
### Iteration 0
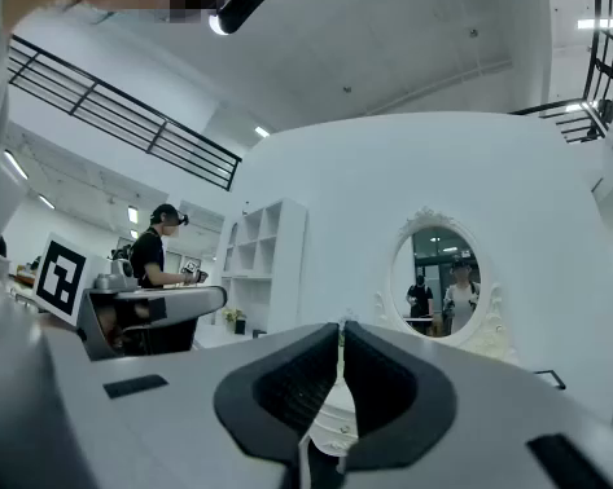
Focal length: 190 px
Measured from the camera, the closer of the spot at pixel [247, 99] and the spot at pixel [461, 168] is the spot at pixel [461, 168].

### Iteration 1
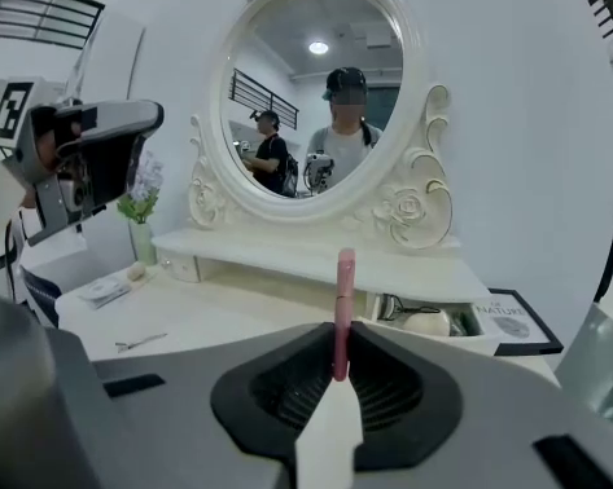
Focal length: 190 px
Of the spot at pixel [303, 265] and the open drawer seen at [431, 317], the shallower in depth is the open drawer seen at [431, 317].
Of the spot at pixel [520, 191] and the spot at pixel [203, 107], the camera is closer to the spot at pixel [520, 191].
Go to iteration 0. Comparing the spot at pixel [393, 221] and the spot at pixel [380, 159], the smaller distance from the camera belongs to the spot at pixel [393, 221].
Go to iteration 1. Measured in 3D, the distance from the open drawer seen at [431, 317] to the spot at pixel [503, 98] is forty-two centimetres.
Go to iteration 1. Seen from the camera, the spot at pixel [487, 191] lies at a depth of twenty-five centimetres.
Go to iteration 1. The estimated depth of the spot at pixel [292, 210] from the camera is forty-one centimetres.
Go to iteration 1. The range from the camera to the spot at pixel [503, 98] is nineteen centimetres.
